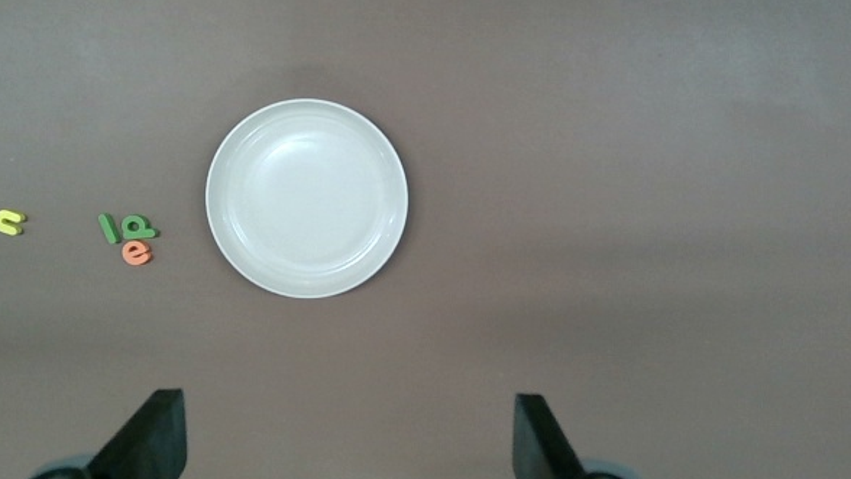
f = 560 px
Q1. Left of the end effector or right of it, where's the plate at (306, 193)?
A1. Left

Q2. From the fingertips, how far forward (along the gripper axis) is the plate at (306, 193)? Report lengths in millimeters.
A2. 415 mm

